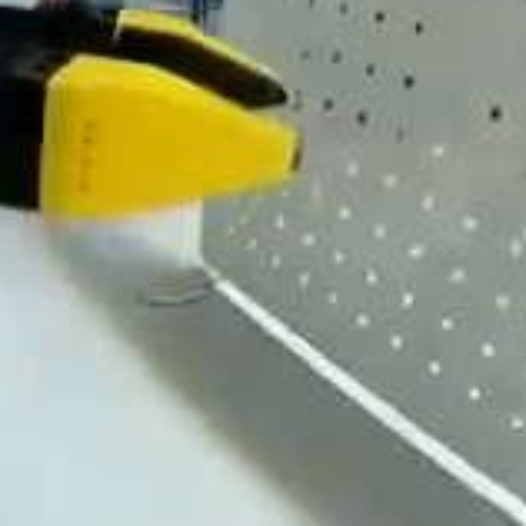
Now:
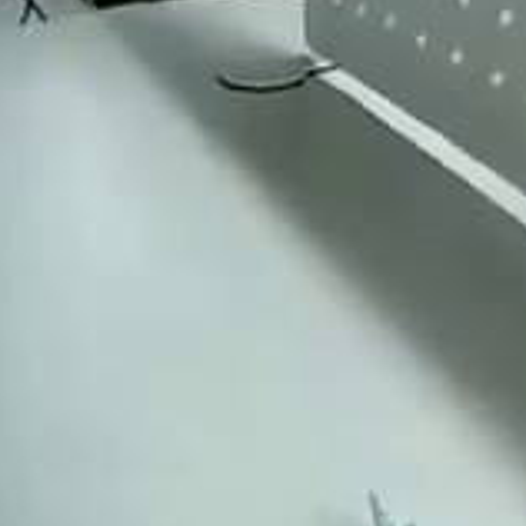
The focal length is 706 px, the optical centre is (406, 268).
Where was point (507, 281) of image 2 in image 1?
[375, 473]
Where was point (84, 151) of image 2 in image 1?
[37, 365]
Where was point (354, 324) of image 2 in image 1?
[273, 515]
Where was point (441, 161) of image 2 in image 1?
[317, 370]
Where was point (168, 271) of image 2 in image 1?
[132, 479]
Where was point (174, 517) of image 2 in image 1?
out of view
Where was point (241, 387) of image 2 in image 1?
out of view
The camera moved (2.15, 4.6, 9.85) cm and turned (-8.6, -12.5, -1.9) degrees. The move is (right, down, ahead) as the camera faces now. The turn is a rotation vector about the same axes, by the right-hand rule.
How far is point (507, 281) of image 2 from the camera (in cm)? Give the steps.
In image 1: (375, 473)
Lens distortion: too large to triangulate
Estimated depth ≈ 24.5 cm
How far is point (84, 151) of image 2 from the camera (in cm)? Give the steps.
In image 1: (37, 365)
Lens distortion: too large to triangulate
Estimated depth ≈ 29.5 cm
